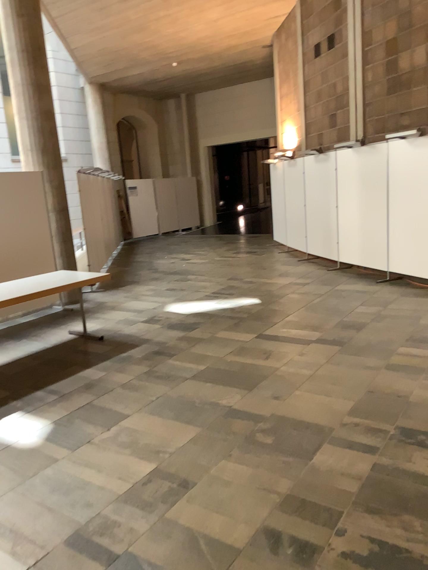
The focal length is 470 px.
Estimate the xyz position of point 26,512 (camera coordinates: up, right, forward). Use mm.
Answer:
(-1191, -950, 2416)

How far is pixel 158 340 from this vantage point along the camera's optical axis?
496cm

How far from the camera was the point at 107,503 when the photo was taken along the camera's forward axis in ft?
7.99

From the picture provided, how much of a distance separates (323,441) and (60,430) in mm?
1757

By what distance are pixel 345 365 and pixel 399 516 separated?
1.83 meters

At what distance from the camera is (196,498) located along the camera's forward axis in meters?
2.41

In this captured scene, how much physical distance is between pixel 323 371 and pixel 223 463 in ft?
4.76

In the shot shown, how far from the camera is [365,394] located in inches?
134

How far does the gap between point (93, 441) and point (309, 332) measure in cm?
256

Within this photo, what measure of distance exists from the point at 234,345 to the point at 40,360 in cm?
189

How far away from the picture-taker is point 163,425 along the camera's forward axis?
3.20 meters

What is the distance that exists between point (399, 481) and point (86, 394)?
7.84 ft

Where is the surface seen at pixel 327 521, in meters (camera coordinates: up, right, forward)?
(-1.11, 0.53, 2.17)

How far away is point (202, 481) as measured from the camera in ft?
8.38

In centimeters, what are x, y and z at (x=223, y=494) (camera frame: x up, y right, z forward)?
(-111, 5, 243)

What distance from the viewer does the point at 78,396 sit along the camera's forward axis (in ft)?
12.3

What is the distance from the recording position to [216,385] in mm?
3775

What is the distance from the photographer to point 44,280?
15.6 feet
